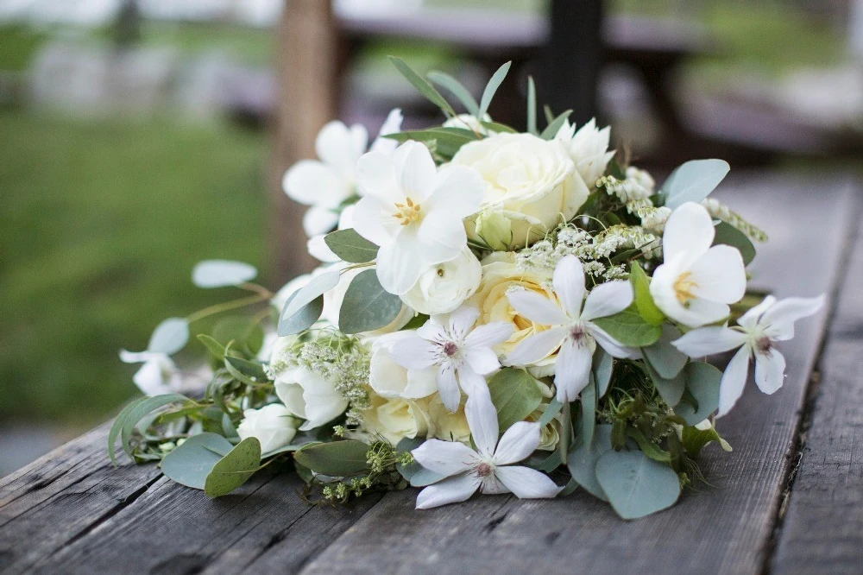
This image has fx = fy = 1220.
Question: So how long's the white flower petal at (709, 341)?
Answer: 38 mm

Question: gripper aperture needed for the white rose at (525, 183)?
Answer: 74 mm

Question: What's your best estimate of how long the bridal bouquet at (476, 323) is?
Answer: 383 mm

Question: If I'm looking through this camera, how far away is the bridal bouquet at (476, 323)?
Answer: 698 mm

Question: How far is the white flower petal at (709, 341) from me, looking through this camera?
Answer: 628 mm

Question: distance the white rose at (525, 183) and the white flower petal at (709, 341)
Answer: 140 mm

